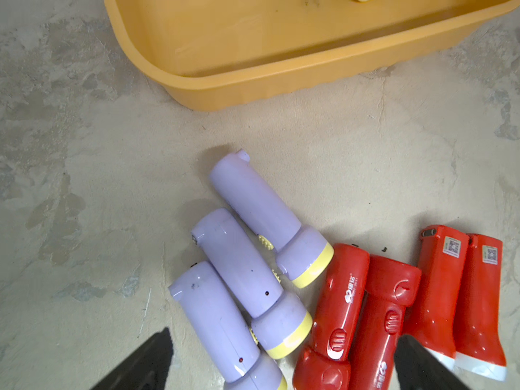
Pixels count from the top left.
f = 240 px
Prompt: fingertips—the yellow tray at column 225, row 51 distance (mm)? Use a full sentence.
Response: The yellow tray at column 225, row 51 lies roughly 249 millimeters from the fingertips.

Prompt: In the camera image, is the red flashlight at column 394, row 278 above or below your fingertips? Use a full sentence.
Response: The red flashlight at column 394, row 278 appears above the fingertips in the camera image.

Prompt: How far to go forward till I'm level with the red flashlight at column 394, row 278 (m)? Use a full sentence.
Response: Counting only the direction the gripper points, the red flashlight at column 394, row 278 is ahead of the jaw tips by 0.094 meters.

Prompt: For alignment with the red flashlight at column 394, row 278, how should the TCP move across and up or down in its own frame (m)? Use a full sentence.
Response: The alignment correction needed for the red flashlight at column 394, row 278 in gripper coordinates is 0.090 meters to the right and 0.049 meters down.

